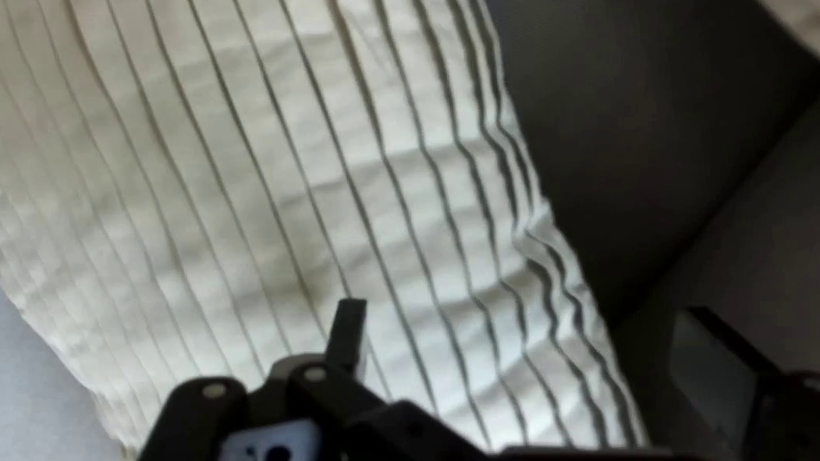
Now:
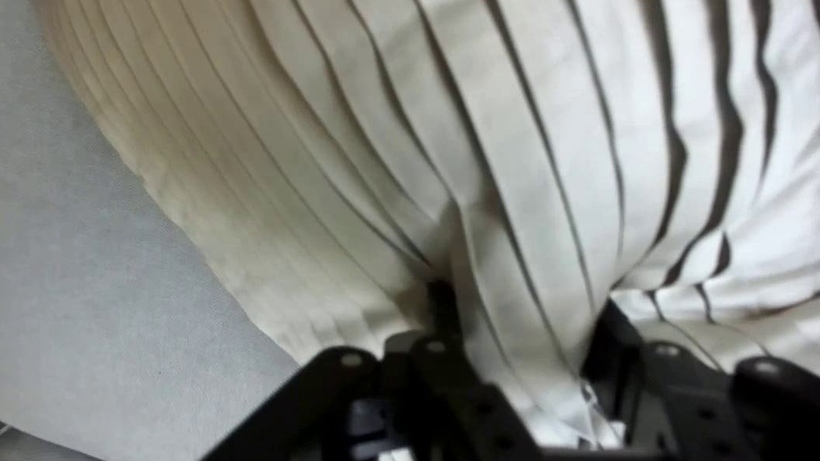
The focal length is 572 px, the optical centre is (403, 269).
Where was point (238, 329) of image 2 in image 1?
[13, 349]
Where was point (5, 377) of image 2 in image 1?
out of view
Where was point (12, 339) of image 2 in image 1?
out of view
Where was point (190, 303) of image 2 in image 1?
out of view
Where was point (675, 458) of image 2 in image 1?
on the gripper
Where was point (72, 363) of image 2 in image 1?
out of view
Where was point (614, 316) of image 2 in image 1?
moved
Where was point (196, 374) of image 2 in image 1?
out of view
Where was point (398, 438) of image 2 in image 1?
on the gripper
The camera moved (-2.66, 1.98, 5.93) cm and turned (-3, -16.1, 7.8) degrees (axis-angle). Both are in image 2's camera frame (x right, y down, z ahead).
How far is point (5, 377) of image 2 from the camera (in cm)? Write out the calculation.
Same point in image 1: out of view, so can't triangulate
Estimated depth ≈ 51.3 cm
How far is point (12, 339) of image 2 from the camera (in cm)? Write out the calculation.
Same point in image 1: out of view, so can't triangulate
Estimated depth ≈ 48.2 cm
